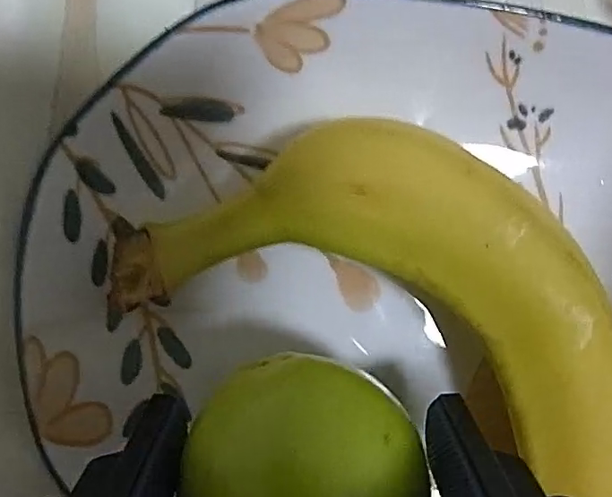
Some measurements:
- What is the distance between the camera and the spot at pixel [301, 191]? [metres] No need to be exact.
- I'd say 0.11 m.
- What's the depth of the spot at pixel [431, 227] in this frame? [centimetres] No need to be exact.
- Close to 11 cm.
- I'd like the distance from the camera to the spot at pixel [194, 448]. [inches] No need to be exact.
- I'd say 4 in.
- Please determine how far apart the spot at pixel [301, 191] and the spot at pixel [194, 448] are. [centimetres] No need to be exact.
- Just about 5 cm.
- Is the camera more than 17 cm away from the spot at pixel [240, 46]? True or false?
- False
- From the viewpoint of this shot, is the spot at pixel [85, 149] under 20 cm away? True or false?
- True
